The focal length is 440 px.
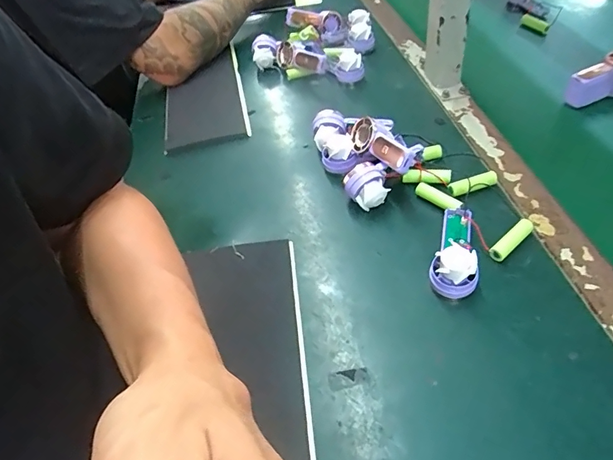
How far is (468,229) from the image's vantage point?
16.15 inches

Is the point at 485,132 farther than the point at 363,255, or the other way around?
the point at 485,132

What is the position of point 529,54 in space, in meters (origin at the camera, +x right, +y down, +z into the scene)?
(0.363, -0.285, 0.689)

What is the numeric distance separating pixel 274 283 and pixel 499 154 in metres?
0.295

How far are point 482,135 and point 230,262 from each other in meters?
0.331

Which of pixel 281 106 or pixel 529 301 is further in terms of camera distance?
pixel 281 106

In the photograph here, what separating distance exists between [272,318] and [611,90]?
484 mm

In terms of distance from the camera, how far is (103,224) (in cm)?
32.5

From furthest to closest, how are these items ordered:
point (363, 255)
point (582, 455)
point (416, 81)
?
point (416, 81) → point (363, 255) → point (582, 455)

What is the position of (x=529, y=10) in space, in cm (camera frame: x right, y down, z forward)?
(40.6, -40.1, 77.4)

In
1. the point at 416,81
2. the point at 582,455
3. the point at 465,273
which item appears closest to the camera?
the point at 582,455

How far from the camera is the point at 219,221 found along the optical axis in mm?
474

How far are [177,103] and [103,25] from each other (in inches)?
5.42

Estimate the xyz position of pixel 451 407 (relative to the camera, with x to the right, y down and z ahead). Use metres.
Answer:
(0.105, 0.129, 0.312)

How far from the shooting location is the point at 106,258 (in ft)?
1.005

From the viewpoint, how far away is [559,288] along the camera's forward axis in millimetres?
363

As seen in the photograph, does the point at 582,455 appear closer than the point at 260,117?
Yes

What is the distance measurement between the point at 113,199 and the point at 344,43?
0.507 metres

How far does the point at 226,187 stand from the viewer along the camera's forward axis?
52.5 centimetres

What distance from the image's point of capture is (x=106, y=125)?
0.332 metres

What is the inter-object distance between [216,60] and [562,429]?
688 millimetres

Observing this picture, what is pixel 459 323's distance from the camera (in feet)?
1.174

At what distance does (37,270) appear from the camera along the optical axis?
26.0 cm
